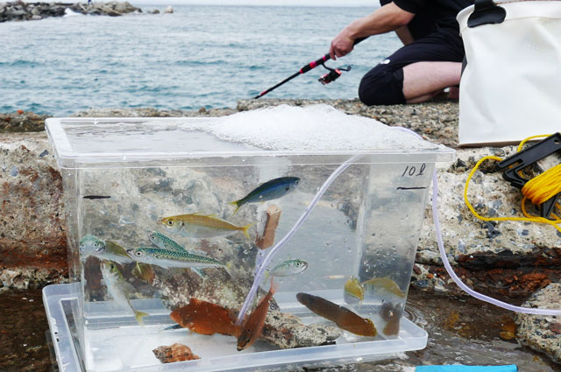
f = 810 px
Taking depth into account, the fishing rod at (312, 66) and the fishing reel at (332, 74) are 0.09 metres apart.
